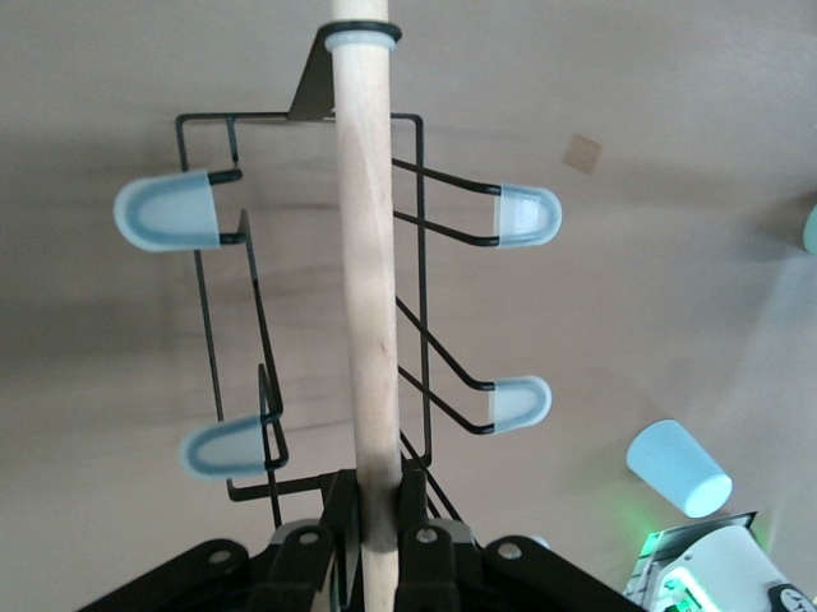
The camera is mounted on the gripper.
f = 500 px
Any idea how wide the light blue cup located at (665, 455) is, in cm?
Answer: Approximately 6.4 cm.
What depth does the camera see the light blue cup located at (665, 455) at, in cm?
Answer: 52.0 cm, roughly.
